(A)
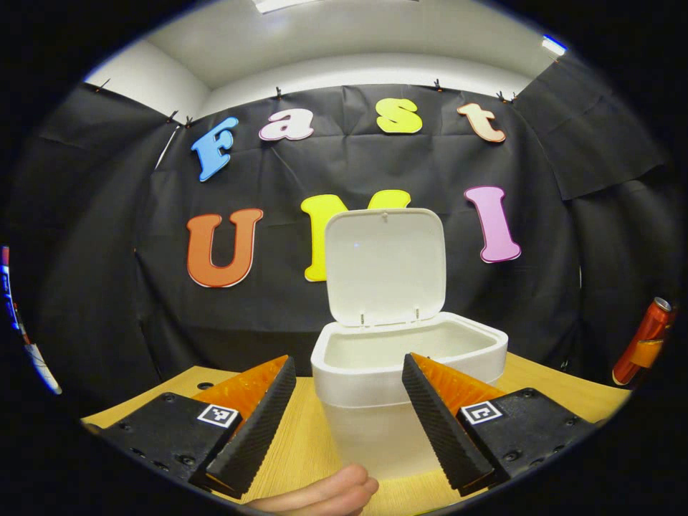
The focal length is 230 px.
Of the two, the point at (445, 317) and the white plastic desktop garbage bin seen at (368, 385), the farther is the point at (445, 317).
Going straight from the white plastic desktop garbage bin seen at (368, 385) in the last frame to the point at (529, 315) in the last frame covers 75.2 centimeters.
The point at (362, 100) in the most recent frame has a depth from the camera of 77.2 centimeters.
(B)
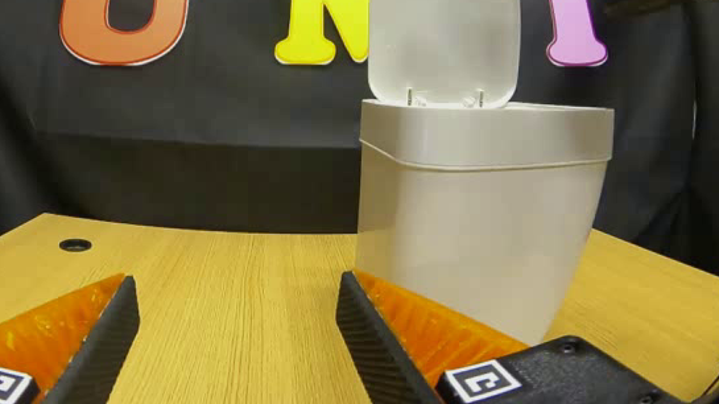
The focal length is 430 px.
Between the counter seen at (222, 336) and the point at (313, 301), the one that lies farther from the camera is the point at (313, 301).
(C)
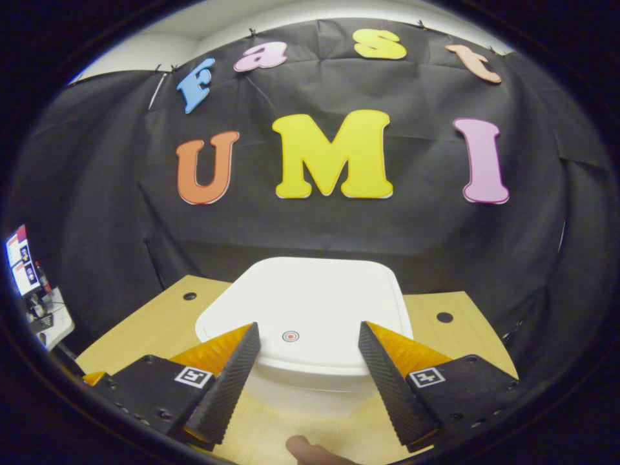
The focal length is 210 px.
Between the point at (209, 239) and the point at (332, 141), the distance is 59.2 centimeters.
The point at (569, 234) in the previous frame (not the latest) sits 30.4 centimeters from the camera.
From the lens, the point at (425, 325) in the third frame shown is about 46.2 centimeters away.
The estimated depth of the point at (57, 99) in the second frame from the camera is 58.6 centimeters.
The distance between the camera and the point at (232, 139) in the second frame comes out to 67.9 centimeters.
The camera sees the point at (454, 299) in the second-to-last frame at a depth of 30.7 centimeters.
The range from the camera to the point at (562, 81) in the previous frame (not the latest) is 77.1 centimeters.
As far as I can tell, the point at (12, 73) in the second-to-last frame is 53.5 centimeters from the camera.
